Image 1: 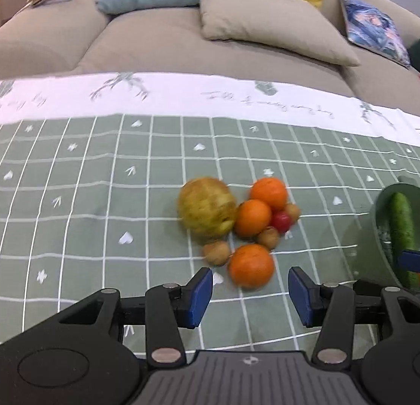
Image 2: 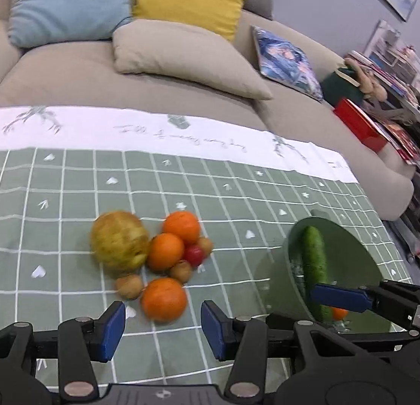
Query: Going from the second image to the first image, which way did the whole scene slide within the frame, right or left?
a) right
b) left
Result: a)
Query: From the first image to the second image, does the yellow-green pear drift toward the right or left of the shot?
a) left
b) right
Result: a)
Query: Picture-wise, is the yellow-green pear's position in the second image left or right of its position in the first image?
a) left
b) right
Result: a)
